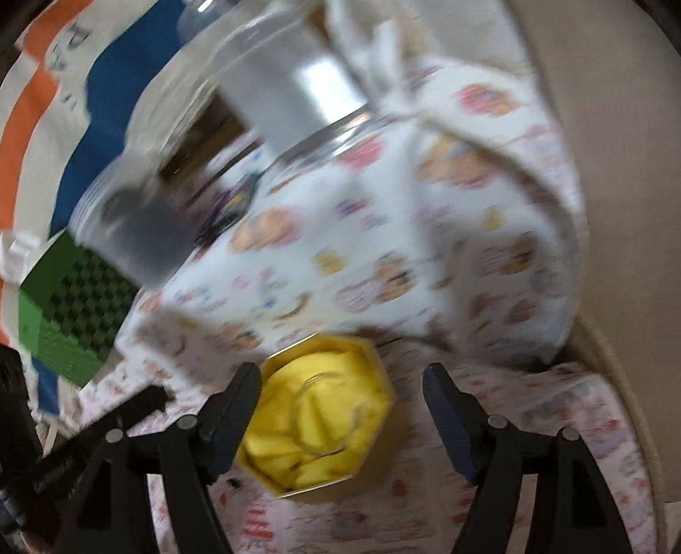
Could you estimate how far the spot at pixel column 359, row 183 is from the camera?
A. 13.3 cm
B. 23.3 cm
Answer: A
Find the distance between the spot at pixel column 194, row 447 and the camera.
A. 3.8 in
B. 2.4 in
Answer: B
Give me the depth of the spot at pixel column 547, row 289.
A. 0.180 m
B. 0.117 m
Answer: A
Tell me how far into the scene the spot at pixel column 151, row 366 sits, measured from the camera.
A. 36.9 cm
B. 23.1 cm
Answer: B
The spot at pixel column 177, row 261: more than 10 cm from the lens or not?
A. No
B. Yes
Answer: B
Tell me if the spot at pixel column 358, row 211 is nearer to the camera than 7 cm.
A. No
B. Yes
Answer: A
